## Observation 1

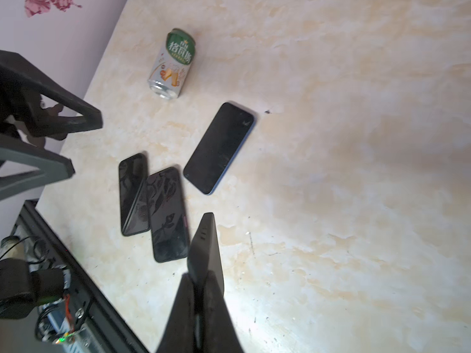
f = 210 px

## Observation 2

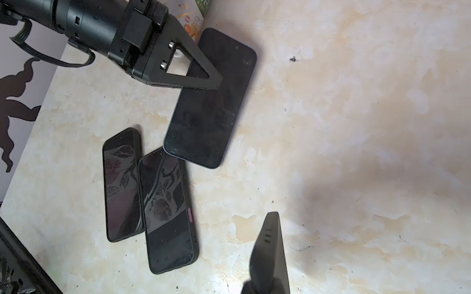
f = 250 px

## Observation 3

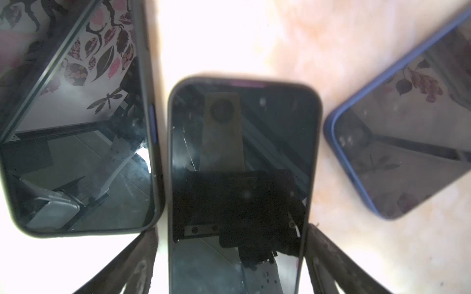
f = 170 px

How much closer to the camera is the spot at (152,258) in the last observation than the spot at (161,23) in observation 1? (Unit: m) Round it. 0.40 meters.
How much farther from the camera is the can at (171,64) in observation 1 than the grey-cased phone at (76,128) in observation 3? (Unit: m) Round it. 0.30 meters.
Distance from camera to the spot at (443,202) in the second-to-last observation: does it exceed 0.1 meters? Yes.
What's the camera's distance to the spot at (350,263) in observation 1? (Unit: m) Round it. 0.29 meters.
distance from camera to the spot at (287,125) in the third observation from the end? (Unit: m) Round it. 0.34 meters.
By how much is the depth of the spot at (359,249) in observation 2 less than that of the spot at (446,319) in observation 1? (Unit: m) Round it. 0.04 meters.
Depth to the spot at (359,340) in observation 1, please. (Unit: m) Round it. 0.27 meters.
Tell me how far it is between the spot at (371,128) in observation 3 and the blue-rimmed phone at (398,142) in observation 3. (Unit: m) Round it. 0.02 meters.
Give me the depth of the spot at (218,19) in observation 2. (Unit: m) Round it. 0.37 meters.
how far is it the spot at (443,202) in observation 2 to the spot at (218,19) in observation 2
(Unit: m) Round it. 0.34 meters.
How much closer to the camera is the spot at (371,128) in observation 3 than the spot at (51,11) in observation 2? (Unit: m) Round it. 0.16 meters.
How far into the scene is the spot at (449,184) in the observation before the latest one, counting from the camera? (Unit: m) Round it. 0.19 meters.
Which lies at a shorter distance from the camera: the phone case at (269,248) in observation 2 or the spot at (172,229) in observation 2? The phone case at (269,248) in observation 2.
